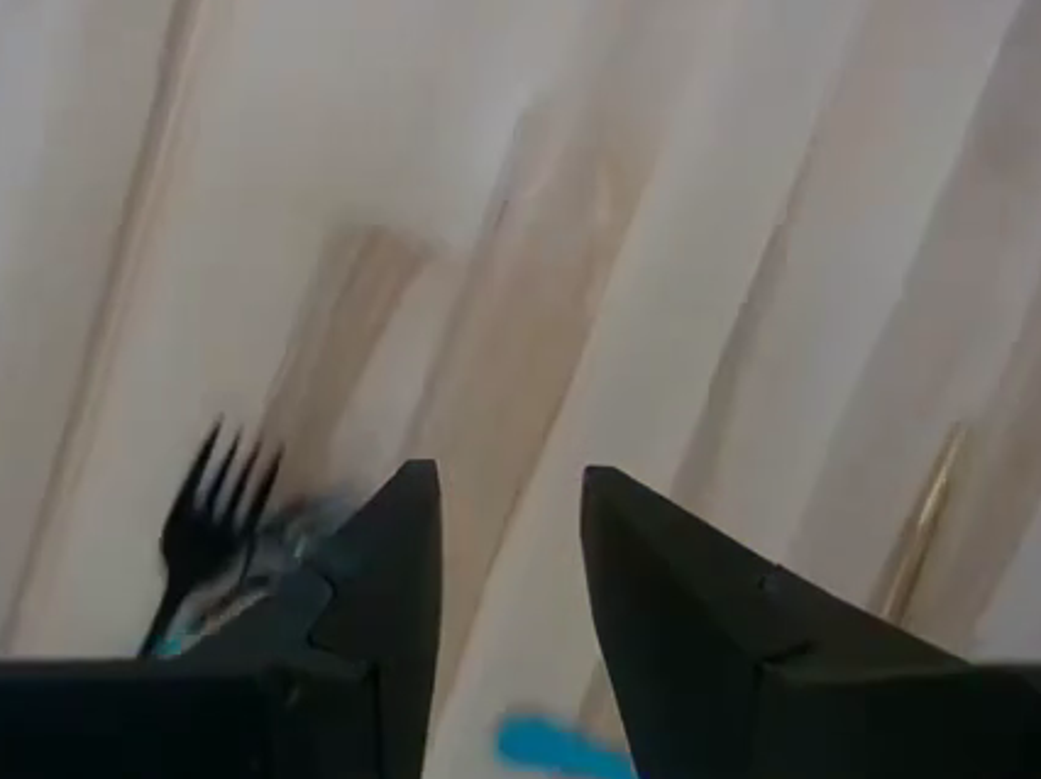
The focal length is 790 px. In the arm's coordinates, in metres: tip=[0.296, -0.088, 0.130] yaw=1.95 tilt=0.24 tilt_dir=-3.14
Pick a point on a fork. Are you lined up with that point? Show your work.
Fork: pixel (216, 521)
Where the gripper would land: (437, 364)
Offset right in the image: about -0.070 m
Offset up in the image: about -0.049 m
Image right, in the arm's axes = (cos(yaw), sin(yaw)) = (cos(1.95), sin(1.95)) = (-0.370, 0.929)
Image up, in the arm's axes = (-sin(yaw), cos(yaw)) = (-0.929, -0.370)
Move = offset right * image right + offset up * image up = -0.070 * (-0.370, 0.929) + (-0.049) * (-0.929, -0.370) = (0.071, -0.047) m
New position = tip + move = (0.296, -0.088) + (0.071, -0.047) = (0.367, -0.135) m
Distance to move = sqrt(0.071^2 + (-0.047)^2) = 0.085 m
Lined up (within 0.02 m)? 0.085 >= 0.02, so no
